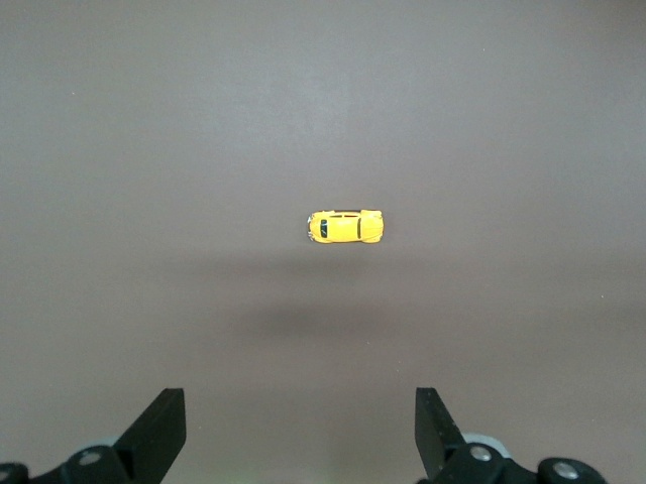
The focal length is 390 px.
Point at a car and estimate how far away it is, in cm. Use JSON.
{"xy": [345, 226], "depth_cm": 55.0}
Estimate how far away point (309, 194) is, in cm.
57.0
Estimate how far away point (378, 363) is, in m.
0.62
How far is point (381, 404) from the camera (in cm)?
63.9
